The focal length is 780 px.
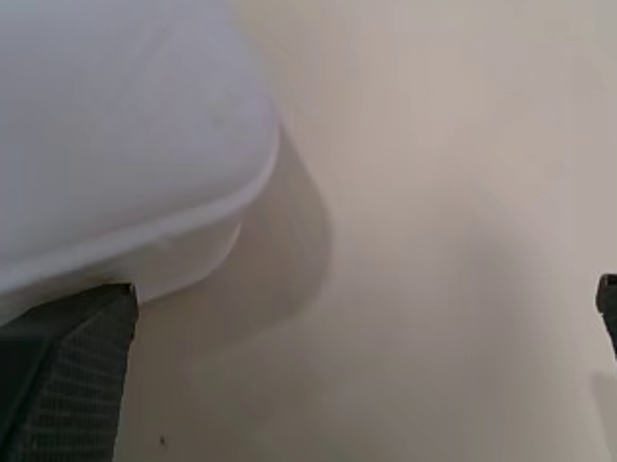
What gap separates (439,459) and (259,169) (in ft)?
0.161

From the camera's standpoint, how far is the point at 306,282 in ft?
0.391

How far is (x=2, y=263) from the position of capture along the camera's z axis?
0.082 meters

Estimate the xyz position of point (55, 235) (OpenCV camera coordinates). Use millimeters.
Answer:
(-27, 1, 83)

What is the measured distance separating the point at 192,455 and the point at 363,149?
62 millimetres

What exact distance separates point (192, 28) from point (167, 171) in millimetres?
22

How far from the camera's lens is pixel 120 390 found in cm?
8.1

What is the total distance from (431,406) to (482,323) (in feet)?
0.058

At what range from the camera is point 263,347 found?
4.37 inches

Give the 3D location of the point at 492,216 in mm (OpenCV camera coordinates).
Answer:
(33, -3, 137)

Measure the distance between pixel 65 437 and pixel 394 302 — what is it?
0.206 feet

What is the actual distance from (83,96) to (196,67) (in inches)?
0.61

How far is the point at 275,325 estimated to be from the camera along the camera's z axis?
113 mm

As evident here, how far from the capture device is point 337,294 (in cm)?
12.0

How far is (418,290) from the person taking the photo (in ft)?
0.411

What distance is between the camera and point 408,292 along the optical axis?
0.408 feet

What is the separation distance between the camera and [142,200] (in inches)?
3.50

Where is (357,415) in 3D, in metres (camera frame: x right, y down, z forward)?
(0.007, 0.027, 0.111)
